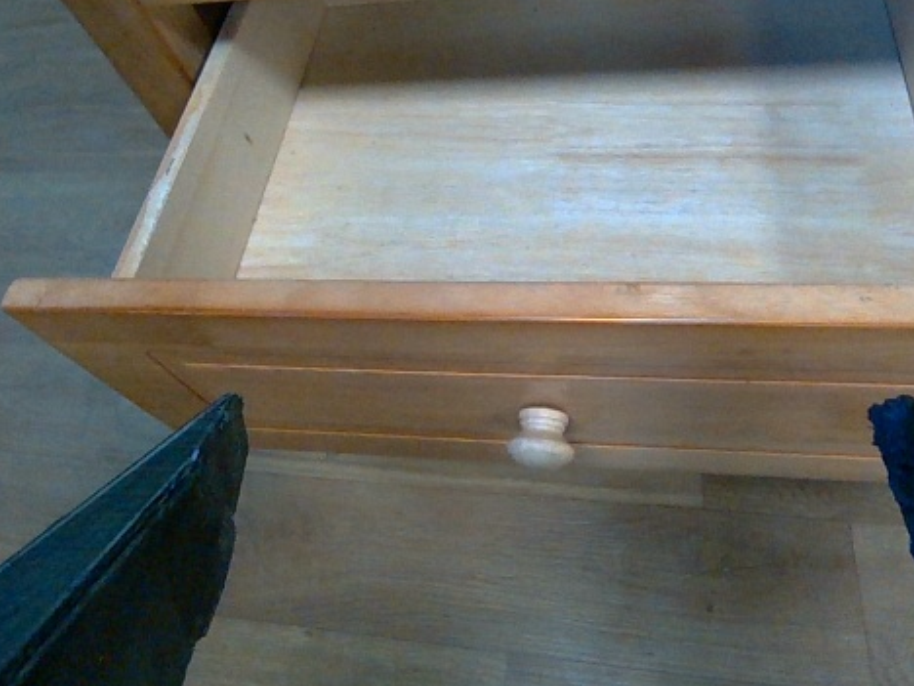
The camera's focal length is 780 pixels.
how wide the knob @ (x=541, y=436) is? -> Best guess: 1.9 centimeters.
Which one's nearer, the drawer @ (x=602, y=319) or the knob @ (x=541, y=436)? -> The drawer sits closer.
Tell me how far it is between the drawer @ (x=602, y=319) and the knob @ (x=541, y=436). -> Straight line: 7.3 centimeters.
